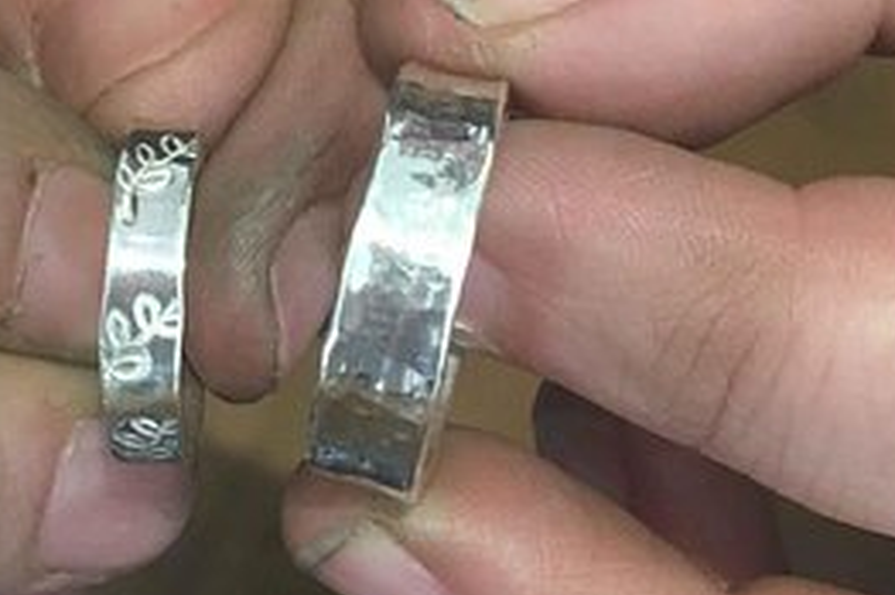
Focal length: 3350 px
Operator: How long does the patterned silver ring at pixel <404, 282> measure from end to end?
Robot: approx. 2.2 cm
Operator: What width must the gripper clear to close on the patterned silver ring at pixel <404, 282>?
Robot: approx. 0.6 cm
